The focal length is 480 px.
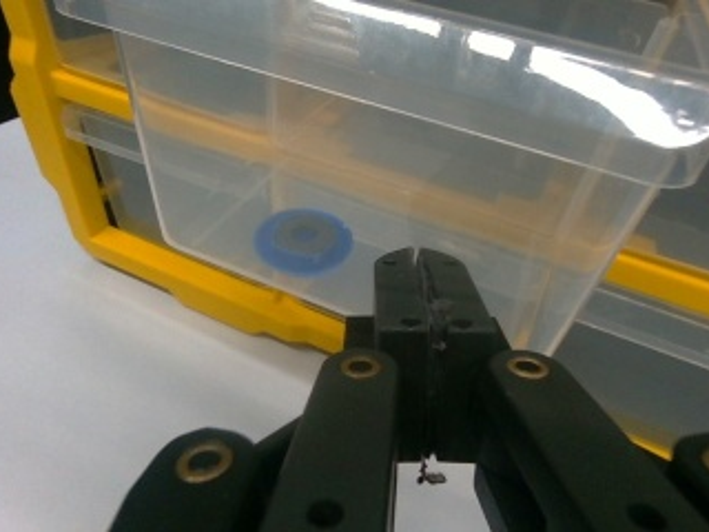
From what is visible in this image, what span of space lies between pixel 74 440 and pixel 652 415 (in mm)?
256

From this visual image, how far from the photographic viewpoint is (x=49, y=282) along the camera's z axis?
28.7 cm

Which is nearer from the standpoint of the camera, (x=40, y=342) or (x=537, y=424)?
(x=537, y=424)

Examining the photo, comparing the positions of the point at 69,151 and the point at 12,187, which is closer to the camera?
the point at 69,151

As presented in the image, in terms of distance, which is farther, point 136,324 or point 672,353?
point 136,324

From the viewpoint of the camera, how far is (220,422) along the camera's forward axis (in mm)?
232

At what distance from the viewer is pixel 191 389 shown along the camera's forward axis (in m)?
0.24

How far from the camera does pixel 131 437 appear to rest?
22.2cm

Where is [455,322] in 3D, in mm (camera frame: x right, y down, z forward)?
(17, 10, 83)

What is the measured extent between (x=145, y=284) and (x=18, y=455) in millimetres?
111

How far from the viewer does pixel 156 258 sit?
0.28m

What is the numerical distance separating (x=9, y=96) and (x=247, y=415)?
1.254 ft

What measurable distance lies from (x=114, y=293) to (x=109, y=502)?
0.12 m

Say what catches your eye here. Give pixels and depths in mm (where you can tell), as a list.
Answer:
- yellow organizer [40, 114]: 236 mm
- blue ring [302, 236]

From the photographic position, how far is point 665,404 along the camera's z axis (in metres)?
0.20

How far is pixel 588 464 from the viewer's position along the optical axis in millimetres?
54

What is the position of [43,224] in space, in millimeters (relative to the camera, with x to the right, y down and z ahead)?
(-208, -27, 325)

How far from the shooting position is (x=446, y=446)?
0.08 meters
